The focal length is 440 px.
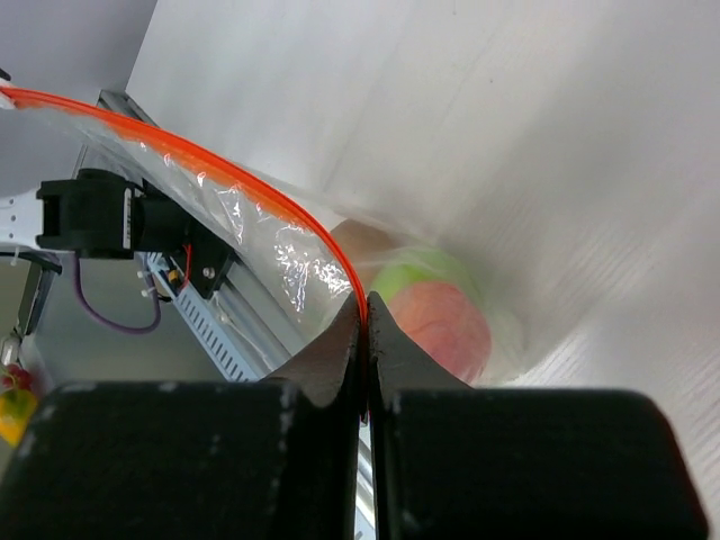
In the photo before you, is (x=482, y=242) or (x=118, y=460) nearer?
(x=118, y=460)

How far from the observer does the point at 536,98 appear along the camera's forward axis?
12.18 inches

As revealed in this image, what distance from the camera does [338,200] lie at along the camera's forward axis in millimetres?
406

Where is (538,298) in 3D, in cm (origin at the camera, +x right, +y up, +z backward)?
(12.0, -1.8, -30.5)

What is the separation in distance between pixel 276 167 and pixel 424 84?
0.575 feet

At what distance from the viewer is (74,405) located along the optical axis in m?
0.034

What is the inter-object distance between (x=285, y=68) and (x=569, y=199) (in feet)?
1.031

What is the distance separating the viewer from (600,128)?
0.286 metres

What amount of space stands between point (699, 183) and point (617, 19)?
12.0cm

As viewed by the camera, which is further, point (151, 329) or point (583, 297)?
point (151, 329)

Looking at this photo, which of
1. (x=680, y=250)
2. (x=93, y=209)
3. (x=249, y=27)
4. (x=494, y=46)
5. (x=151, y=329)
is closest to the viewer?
(x=680, y=250)

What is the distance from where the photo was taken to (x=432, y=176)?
35.3 cm

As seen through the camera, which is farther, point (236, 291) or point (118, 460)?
point (236, 291)

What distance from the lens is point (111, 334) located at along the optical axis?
628 mm

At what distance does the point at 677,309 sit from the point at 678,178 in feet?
0.259

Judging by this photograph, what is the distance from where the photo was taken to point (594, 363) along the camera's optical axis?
0.284 meters

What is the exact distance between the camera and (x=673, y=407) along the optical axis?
0.259m

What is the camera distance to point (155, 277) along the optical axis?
566 mm

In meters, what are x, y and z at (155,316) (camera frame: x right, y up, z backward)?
(-0.269, -0.056, -0.562)

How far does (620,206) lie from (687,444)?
0.148m

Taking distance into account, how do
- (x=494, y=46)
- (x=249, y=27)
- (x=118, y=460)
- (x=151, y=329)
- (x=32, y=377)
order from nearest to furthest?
1. (x=118, y=460)
2. (x=494, y=46)
3. (x=249, y=27)
4. (x=151, y=329)
5. (x=32, y=377)

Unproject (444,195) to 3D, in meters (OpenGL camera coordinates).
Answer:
(0.063, 0.061, -0.346)

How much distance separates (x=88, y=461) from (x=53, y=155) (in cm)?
86.4
